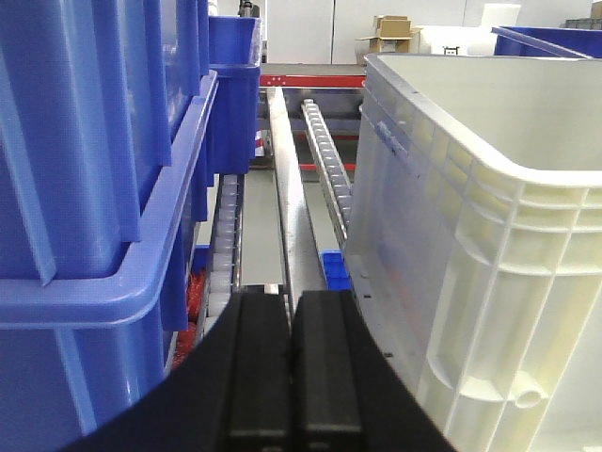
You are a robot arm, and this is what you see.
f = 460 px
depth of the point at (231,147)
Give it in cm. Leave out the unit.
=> 71.6
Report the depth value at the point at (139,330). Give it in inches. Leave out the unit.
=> 10.1
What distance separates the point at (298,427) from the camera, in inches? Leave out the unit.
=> 2.9
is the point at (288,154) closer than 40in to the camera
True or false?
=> True
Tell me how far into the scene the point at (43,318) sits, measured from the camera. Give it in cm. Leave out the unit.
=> 19.6
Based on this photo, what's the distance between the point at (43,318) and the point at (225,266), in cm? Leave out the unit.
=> 32.4
